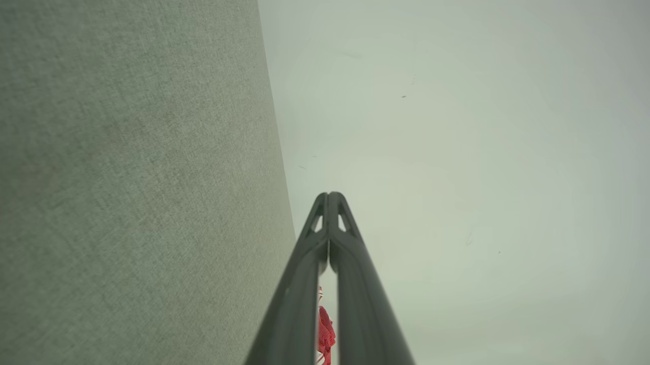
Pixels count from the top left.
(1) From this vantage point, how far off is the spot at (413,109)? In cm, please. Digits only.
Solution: 45.7
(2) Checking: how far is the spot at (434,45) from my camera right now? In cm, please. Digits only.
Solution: 41.9
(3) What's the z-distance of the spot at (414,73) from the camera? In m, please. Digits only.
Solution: 0.437
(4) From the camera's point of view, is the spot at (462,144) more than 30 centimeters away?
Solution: yep
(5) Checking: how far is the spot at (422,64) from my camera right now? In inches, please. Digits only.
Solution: 17.0
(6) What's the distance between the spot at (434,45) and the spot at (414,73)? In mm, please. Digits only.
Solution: 54
